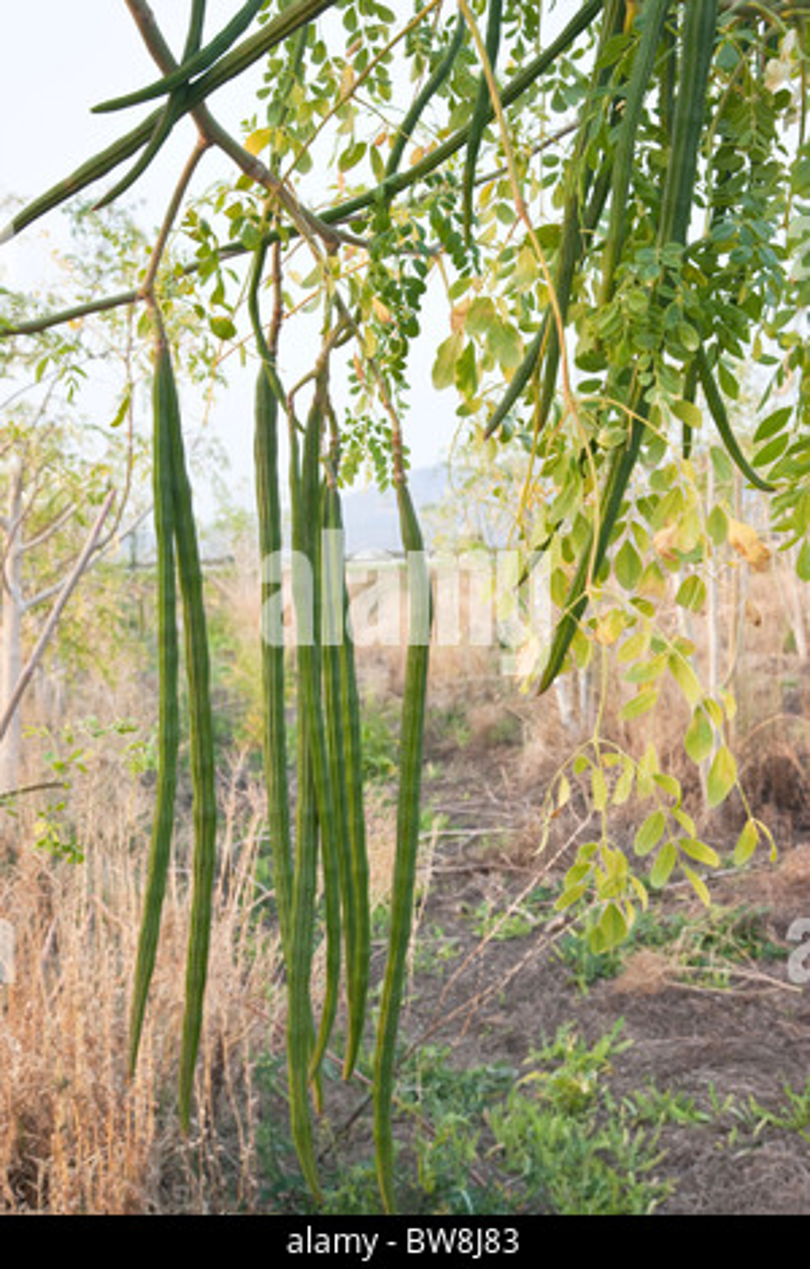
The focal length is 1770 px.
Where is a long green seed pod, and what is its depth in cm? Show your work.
Pixel: (201, 743)
Opposite edges: (163, 349), (184, 1127)
Size in the image = √((184 - 163)² + (1127 - 349)²) = 778 px
Physical size ≈ 44.0 cm
Depth = focal length · physical size / size in the image = 1770 · 44.0 / 778 = 100.1 cm
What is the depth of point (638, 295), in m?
0.968
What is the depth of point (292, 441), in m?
1.017
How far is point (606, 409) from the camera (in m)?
1.027
